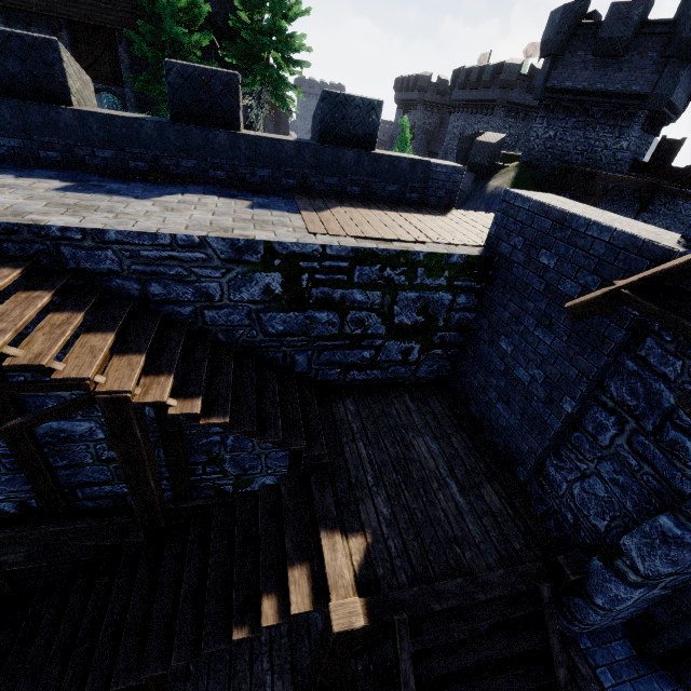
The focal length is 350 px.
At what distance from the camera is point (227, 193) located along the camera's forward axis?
7.04 metres

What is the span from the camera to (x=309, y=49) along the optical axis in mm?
21125

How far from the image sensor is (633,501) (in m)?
3.97

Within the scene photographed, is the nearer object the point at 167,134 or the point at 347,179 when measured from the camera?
the point at 167,134

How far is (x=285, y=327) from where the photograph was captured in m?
5.83

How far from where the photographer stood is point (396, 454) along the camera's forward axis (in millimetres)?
5699

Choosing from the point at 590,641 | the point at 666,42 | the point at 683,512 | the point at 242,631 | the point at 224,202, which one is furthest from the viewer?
the point at 666,42

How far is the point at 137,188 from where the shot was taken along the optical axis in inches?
250

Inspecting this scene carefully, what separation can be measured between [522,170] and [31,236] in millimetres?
22134

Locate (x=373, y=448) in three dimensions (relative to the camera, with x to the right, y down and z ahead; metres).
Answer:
(0.46, 1.71, 5.73)

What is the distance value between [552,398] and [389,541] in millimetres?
2990

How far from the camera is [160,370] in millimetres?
4332

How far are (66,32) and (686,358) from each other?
31203mm

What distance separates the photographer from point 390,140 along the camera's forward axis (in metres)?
58.8

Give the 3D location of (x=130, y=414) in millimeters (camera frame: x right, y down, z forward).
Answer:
(-2445, 778, 3922)

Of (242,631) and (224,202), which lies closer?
(242,631)

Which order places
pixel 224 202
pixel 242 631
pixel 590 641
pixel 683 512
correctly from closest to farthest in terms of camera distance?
pixel 683 512, pixel 242 631, pixel 590 641, pixel 224 202

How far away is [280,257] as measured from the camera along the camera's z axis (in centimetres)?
512

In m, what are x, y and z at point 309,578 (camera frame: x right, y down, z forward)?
(-0.44, 2.81, 4.17)

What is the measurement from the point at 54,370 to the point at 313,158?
6.38 metres

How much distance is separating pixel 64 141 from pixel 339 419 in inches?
289

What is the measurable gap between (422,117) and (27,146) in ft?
181

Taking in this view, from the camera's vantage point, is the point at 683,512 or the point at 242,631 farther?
the point at 242,631
